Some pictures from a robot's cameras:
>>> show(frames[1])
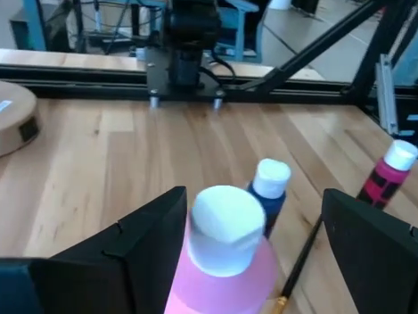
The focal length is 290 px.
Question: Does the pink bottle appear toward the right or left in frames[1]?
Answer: right

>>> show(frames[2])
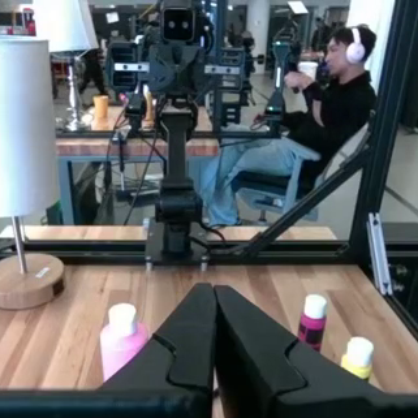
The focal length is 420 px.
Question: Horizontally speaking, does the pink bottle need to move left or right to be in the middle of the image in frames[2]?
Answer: right

